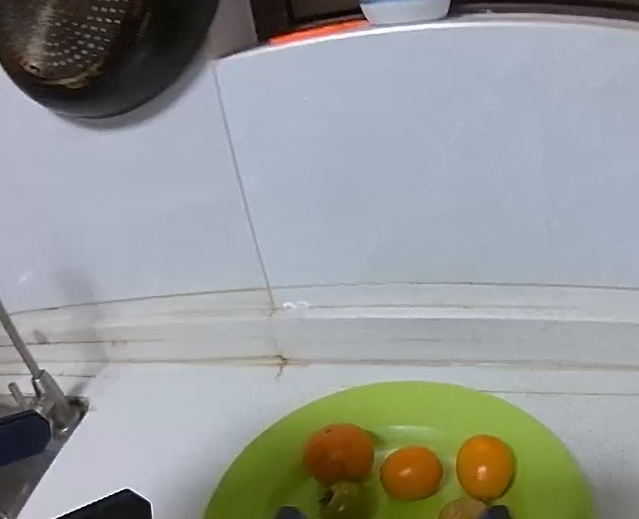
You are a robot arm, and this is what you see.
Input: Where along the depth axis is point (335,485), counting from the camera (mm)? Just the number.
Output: 241
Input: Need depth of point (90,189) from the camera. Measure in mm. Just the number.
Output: 393
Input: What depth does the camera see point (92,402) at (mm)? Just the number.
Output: 414
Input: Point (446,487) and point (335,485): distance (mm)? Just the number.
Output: 65
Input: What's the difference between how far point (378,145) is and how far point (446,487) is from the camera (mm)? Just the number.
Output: 62
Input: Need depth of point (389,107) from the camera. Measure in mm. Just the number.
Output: 298
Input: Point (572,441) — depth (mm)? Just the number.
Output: 263
